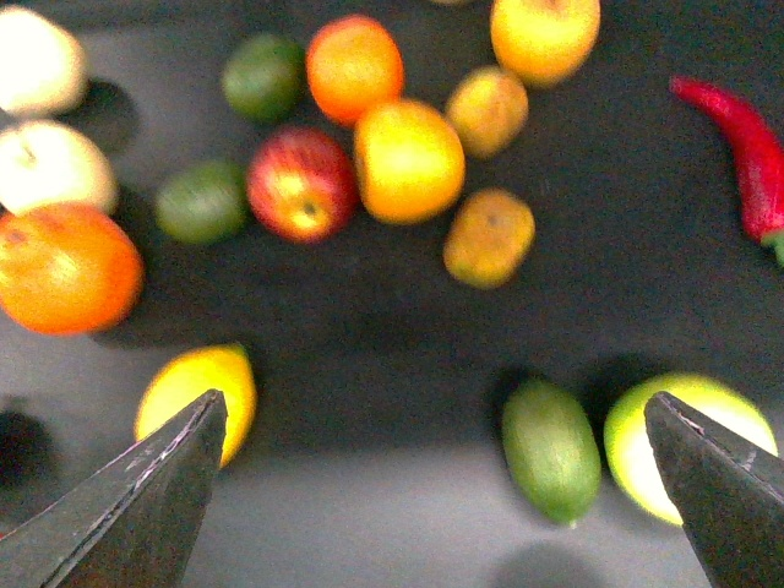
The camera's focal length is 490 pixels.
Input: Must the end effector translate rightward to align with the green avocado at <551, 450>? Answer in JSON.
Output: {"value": true}
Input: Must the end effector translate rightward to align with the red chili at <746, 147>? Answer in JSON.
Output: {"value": true}
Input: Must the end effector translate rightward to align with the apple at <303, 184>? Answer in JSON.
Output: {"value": false}
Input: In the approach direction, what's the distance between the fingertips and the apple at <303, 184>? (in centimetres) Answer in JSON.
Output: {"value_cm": 22.6}
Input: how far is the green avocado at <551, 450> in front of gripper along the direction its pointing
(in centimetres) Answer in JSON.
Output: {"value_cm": 10.5}
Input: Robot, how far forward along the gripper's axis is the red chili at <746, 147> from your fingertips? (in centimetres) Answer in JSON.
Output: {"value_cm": 26.8}
